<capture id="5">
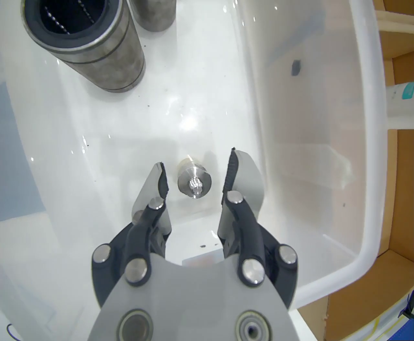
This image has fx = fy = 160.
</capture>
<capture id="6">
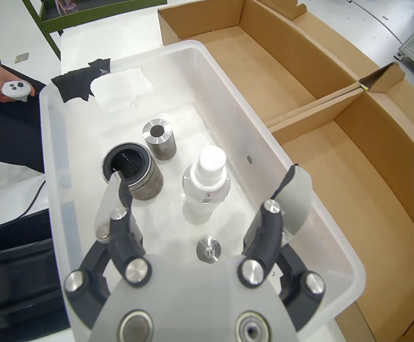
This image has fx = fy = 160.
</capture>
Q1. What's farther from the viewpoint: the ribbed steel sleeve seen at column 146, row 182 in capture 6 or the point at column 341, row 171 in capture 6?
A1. the point at column 341, row 171 in capture 6

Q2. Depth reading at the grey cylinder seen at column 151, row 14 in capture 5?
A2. 112 millimetres

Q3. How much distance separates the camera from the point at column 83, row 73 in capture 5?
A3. 90 millimetres

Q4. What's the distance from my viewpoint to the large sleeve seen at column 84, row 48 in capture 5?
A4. 70 millimetres

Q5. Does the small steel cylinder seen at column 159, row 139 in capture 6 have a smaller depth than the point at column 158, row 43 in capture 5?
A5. no

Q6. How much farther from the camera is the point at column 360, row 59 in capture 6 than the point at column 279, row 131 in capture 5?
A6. 200 millimetres

